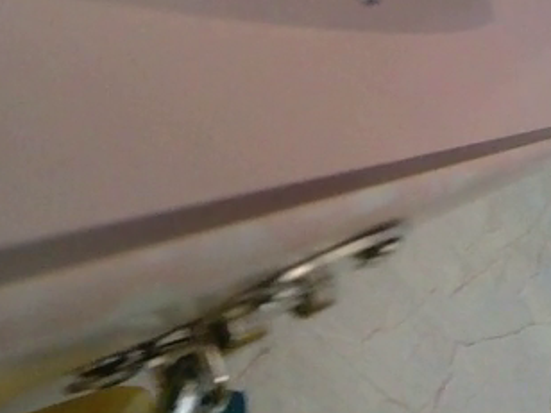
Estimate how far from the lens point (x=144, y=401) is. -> 9.4 cm.
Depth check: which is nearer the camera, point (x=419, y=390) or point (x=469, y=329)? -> Point (x=419, y=390).
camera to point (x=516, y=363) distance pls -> 23.5 cm.
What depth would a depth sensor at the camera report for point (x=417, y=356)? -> 19.6 cm.
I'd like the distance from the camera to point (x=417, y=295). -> 21.0 cm.
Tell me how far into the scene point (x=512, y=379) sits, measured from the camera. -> 22.8 cm.
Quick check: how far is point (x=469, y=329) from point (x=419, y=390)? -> 4.1 cm.
